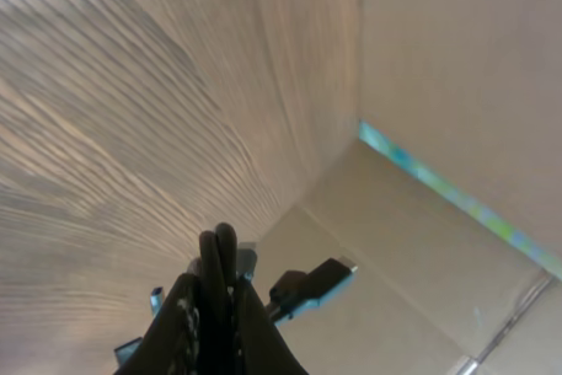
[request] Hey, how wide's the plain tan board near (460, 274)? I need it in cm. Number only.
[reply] 19.9
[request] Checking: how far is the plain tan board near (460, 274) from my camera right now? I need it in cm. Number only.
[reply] 76.8
